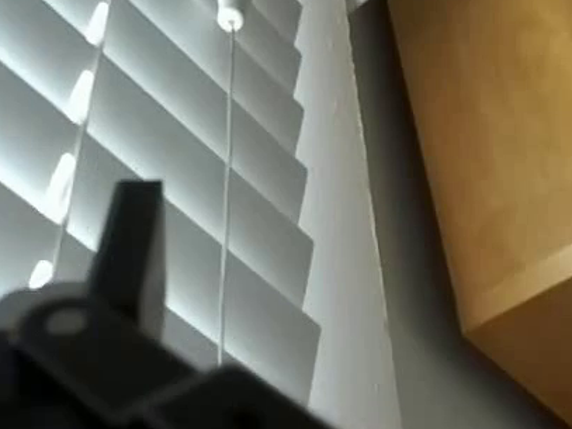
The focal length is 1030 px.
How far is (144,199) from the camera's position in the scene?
0.147 metres

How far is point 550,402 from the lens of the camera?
717 millimetres

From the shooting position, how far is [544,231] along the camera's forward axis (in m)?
0.674

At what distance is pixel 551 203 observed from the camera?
0.683m

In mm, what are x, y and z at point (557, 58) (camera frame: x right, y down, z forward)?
(195, -113, 746)

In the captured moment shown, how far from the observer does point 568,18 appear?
0.760 metres

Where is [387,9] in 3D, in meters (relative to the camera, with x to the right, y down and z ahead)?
(0.094, -0.191, 0.949)

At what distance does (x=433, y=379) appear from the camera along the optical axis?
25.05 inches

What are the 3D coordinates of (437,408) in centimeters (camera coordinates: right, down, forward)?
(8.8, 11.2, 62.1)

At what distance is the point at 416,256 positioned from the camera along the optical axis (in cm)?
70.5

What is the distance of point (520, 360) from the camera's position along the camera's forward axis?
0.691 meters

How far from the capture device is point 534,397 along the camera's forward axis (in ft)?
2.336

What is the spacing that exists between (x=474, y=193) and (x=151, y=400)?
2.149 ft
